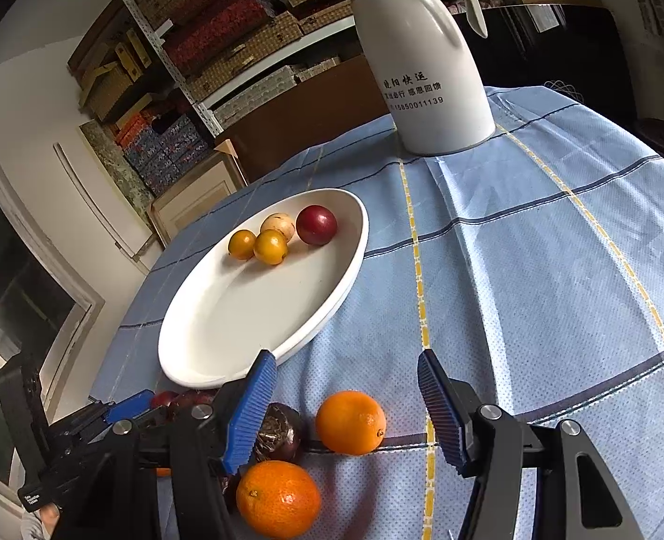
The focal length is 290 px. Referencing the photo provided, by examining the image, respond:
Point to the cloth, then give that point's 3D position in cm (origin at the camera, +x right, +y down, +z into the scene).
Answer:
(558, 290), at (14.2, 1.2, 14.1)

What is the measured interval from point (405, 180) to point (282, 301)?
0.198 metres

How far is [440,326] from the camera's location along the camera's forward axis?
17.4 centimetres

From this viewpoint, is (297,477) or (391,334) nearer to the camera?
(297,477)

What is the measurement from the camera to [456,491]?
100 mm

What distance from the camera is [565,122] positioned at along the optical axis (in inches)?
9.38

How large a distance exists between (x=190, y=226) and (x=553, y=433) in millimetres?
800

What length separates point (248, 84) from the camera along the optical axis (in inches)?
41.30

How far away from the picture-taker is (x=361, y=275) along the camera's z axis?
246 mm

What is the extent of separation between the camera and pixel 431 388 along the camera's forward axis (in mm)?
96

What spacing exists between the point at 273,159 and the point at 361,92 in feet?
1.534

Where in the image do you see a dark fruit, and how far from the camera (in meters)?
(278, 432), 0.148 meters

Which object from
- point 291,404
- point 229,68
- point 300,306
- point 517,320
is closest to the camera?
point 517,320

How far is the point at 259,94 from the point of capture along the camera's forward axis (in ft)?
3.434

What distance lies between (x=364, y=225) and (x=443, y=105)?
0.658 ft

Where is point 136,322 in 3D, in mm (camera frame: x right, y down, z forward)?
(-375, 95, 456)

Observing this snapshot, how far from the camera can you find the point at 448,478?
0.351ft

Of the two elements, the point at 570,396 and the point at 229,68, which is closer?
the point at 570,396

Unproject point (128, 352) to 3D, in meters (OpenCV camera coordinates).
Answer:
(-0.353, 0.136, 0.394)
